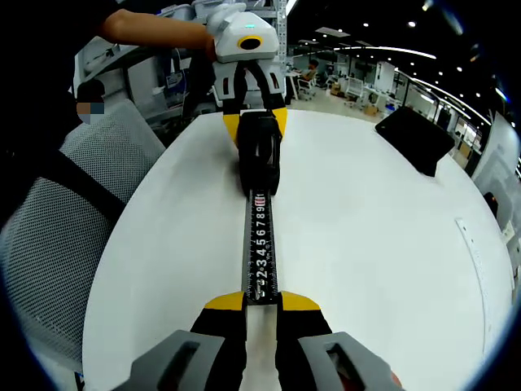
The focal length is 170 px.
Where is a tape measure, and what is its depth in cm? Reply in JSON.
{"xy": [261, 289], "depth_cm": 11.8}
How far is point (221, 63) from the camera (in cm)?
17.2
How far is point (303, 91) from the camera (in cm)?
369.0
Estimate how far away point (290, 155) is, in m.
0.279
